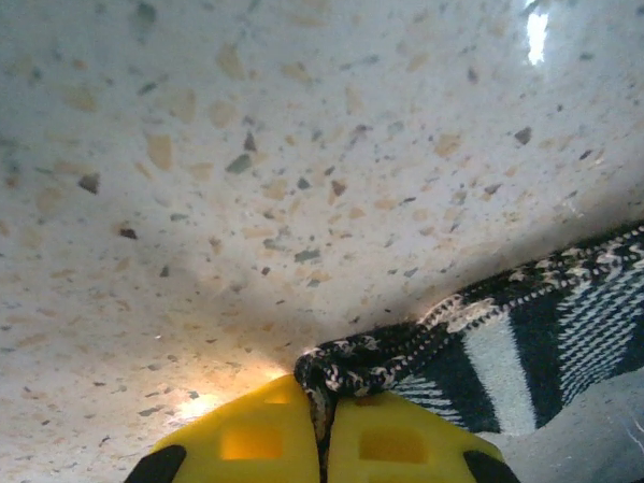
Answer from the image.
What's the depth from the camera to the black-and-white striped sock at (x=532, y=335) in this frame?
That's 8.6 cm.
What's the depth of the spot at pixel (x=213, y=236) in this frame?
That's 5.7 cm.
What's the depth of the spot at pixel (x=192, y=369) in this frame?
That's 8.0 cm.
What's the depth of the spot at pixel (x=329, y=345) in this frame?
That's 8.4 cm.
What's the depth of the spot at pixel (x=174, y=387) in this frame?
That's 8.4 cm.
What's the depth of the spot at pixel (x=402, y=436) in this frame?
That's 7.0 cm.
